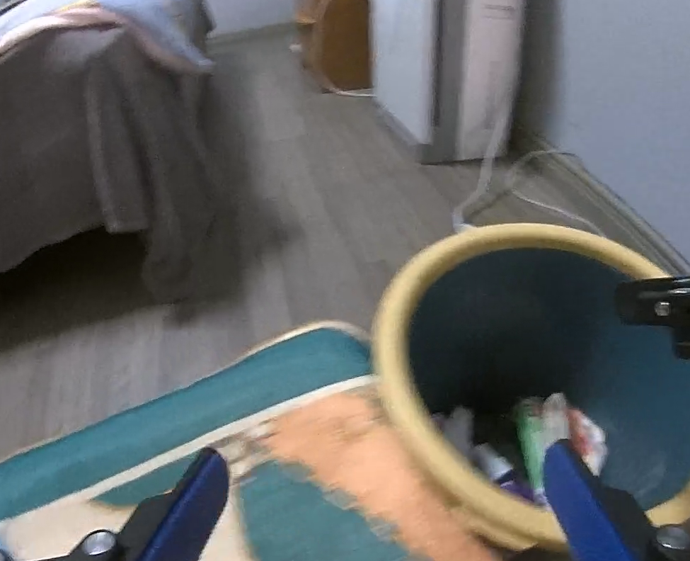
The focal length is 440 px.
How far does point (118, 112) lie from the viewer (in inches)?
20.90

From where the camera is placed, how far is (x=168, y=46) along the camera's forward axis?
58.1 centimetres

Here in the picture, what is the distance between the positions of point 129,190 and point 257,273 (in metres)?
0.260

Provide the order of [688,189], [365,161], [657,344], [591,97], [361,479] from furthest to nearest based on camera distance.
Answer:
1. [365,161]
2. [591,97]
3. [688,189]
4. [657,344]
5. [361,479]

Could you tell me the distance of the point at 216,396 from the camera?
259mm

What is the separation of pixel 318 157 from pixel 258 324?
55.8cm

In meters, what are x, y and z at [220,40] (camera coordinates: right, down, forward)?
(-0.917, -1.733, 2.704)

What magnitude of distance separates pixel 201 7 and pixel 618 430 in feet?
7.177

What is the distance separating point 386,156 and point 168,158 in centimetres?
55.2

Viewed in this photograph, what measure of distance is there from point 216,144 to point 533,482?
1.164 m

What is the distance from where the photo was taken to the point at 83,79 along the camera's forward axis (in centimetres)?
48.7

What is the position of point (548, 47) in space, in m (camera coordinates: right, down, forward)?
(0.435, -0.542, 0.806)

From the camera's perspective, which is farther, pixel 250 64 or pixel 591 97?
pixel 250 64

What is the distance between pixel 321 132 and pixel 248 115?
0.343m

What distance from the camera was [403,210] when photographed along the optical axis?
84.8 cm

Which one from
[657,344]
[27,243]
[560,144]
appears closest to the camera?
[657,344]

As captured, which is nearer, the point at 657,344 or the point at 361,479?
the point at 361,479

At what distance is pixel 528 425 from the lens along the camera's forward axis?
14.99 inches

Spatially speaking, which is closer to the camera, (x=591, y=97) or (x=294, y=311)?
(x=294, y=311)

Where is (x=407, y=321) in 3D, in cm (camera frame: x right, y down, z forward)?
(4.0, 2.6, 27.4)

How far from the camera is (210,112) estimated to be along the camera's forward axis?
1.429 meters

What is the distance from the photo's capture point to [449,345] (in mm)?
353

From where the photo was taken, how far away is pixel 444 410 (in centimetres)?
40.7
